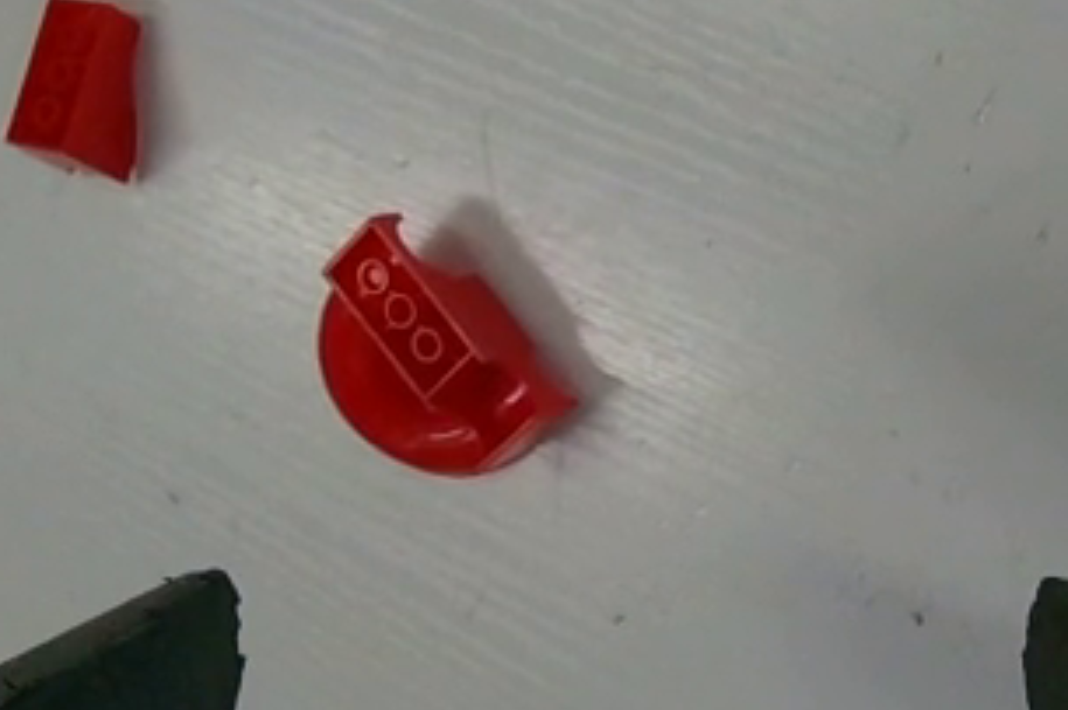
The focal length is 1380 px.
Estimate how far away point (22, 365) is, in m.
0.308
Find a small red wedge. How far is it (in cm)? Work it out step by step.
Pixel: (78, 85)
Endpoints: (68, 167), (109, 4)
Size in the image = sqrt((109 - 68)**2 + (167 - 4)**2) = 168 px
Actual size ~ 3.3 cm
Distance = focal length * actual size / size in the image = 1380 * 3.3 / 168 = 27.1 cm
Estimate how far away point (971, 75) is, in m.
0.224
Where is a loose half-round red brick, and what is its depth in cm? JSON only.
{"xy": [435, 351], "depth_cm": 24.9}
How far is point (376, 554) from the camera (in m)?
0.285
